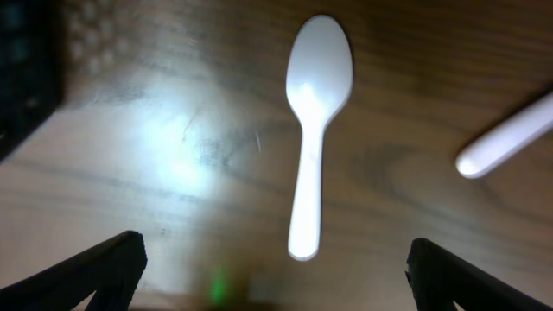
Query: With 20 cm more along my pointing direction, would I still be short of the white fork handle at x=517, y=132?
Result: no
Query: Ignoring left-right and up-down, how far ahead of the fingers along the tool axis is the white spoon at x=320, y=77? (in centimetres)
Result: 8.0
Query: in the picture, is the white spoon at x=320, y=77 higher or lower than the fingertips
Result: higher
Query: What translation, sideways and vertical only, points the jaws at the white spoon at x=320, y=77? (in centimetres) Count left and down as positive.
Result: (-2.4, -4.7)
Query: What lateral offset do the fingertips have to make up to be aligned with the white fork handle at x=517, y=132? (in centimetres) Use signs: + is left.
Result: -14.7
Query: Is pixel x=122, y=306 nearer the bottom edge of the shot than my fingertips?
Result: yes
